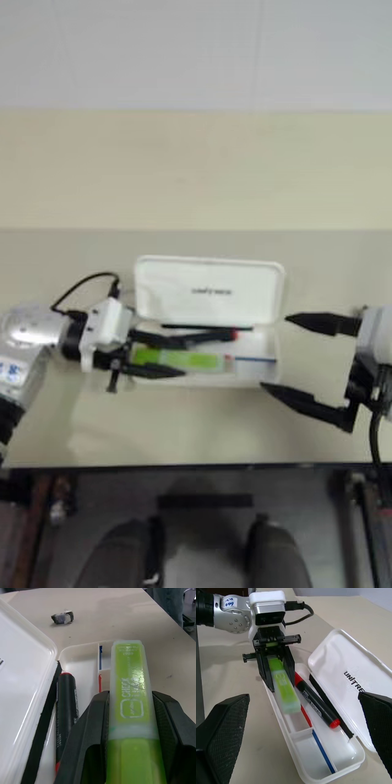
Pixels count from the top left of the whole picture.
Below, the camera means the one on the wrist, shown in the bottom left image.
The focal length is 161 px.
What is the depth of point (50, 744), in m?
0.13
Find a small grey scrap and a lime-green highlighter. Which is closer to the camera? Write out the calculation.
Small grey scrap: pixel (61, 617), depth ≈ 29.1 cm
Lime-green highlighter: pixel (130, 694), depth ≈ 9.6 cm
Compare the depths: 9.6 < 29.1
Closer to the camera: lime-green highlighter
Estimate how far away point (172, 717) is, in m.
0.07
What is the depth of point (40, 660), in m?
0.17
